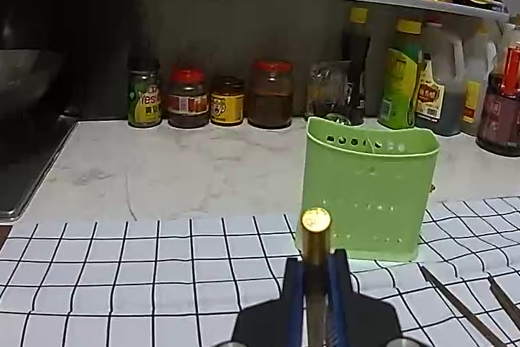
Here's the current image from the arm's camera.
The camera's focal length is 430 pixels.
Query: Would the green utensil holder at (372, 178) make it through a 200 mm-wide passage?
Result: Yes.
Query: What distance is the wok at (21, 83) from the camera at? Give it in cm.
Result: 54.9 cm.
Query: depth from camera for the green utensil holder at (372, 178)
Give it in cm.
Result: 43.5 cm.
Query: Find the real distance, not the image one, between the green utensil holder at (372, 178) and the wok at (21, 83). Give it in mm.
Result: 537 mm.
